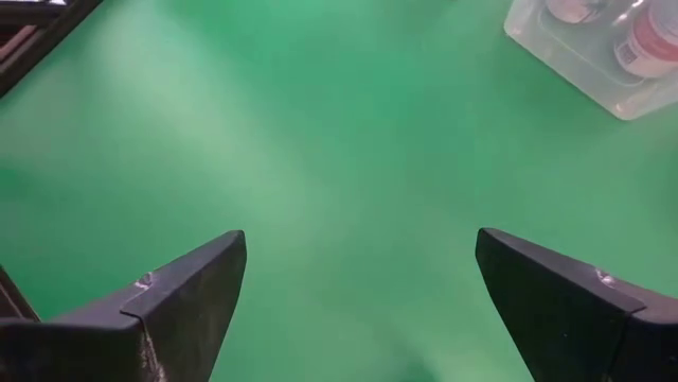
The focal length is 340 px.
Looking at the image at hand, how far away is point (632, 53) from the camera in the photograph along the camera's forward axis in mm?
283

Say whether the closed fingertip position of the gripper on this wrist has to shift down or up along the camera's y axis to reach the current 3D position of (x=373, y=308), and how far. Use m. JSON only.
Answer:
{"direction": "down", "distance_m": 0.082}

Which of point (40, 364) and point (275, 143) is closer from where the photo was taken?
point (40, 364)

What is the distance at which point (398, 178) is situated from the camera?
1.021 feet

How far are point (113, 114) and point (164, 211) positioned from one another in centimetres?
12.3

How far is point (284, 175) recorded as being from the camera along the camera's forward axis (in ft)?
1.061

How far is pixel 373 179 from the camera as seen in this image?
12.34 inches

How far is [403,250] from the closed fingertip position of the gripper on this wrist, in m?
0.199

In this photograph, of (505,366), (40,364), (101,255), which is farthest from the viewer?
(101,255)

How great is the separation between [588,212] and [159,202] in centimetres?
38.9

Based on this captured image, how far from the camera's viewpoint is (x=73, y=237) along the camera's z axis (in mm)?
334

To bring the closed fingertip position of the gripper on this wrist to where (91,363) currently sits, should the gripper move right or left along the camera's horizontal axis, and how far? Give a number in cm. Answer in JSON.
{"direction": "left", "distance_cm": 4.5}

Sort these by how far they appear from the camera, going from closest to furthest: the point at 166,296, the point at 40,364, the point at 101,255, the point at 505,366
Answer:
the point at 40,364
the point at 166,296
the point at 505,366
the point at 101,255

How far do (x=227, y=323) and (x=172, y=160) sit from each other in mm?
287

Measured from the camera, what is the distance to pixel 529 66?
0.318m

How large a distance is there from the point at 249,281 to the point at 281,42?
238mm

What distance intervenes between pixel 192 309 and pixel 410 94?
0.295 meters

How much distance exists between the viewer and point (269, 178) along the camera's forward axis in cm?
32.4

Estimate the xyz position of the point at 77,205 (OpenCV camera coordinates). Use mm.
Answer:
(-260, 15, 340)

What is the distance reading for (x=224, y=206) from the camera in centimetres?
32.4

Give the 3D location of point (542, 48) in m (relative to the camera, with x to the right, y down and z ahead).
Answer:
(0.190, -0.132, 0.314)

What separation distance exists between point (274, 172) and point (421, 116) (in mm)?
147

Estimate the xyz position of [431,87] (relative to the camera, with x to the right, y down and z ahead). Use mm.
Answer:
(89, -98, 324)

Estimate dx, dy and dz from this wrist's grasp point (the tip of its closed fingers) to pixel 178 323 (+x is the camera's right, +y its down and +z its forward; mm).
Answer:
(-43, 8, -40)

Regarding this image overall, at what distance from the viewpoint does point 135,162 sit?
342mm

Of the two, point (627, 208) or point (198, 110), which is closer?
point (627, 208)
